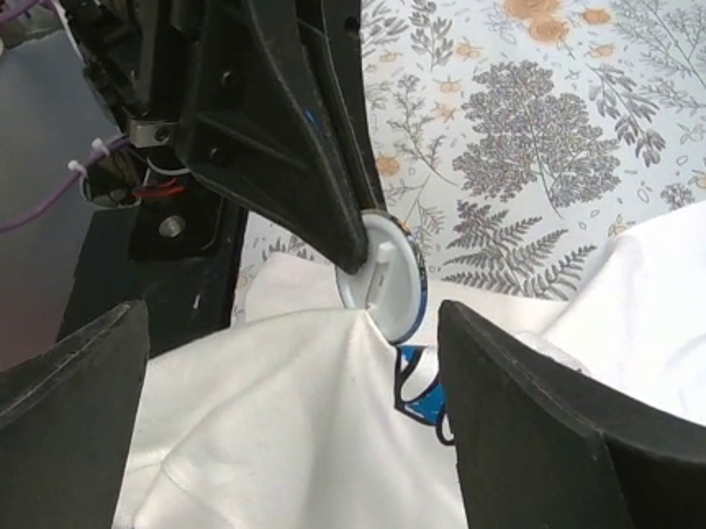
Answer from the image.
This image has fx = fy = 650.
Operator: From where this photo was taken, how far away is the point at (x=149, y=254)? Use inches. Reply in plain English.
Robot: The range from the camera to the point at (x=149, y=254) is 18.0 inches.
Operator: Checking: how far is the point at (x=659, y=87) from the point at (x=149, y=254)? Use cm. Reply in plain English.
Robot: From the point at (x=659, y=87) to the point at (x=149, y=254) it is 38.0 centimetres.
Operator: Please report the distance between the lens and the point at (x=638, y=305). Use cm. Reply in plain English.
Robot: From the viewpoint of this photo, the point at (x=638, y=305) is 36.3 centimetres away.
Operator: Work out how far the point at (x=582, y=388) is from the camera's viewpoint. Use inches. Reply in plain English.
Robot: The z-distance from the camera to the point at (x=582, y=388) is 3.8 inches.
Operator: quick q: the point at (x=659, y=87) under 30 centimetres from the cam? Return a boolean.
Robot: False
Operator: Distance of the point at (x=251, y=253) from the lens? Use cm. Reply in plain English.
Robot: Seen from the camera, the point at (x=251, y=253) lies at a depth of 44.2 centimetres.
